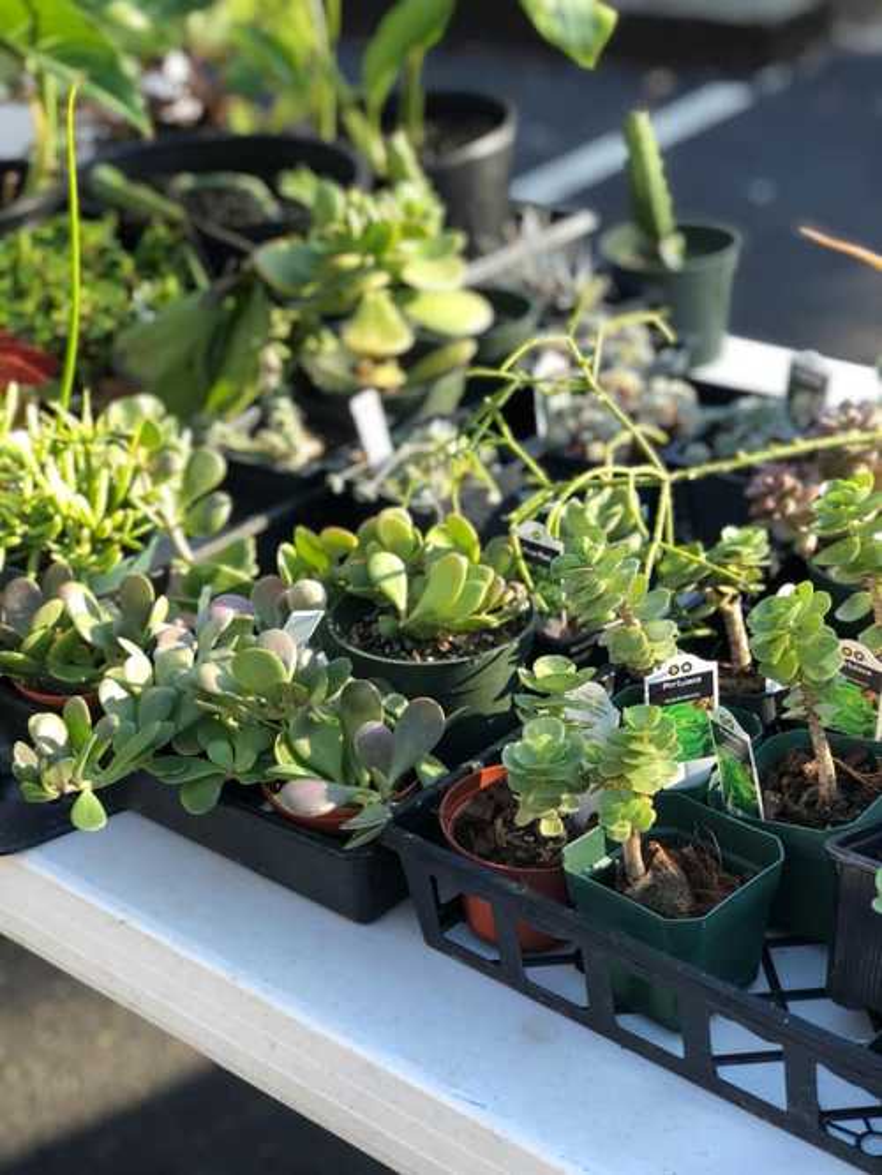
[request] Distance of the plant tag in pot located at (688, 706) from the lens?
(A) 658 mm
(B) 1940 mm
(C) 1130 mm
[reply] (C) 1130 mm
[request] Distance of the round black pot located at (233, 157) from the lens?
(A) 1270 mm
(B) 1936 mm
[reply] (B) 1936 mm
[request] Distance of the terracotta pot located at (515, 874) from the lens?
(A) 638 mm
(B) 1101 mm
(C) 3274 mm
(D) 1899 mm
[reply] (B) 1101 mm
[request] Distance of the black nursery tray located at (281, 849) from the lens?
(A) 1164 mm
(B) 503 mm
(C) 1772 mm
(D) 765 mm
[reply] (A) 1164 mm
